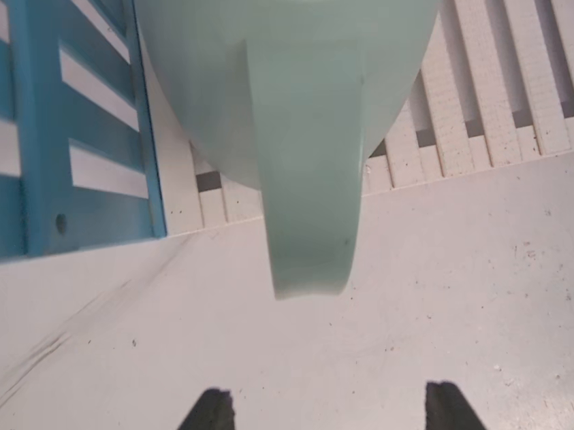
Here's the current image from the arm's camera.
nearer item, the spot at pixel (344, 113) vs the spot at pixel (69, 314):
spot at pixel (344, 113)
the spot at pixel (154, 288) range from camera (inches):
10.6
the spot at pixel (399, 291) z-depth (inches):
10.9
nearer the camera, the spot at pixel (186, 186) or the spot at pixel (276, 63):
spot at pixel (276, 63)
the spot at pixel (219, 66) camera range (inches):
4.4
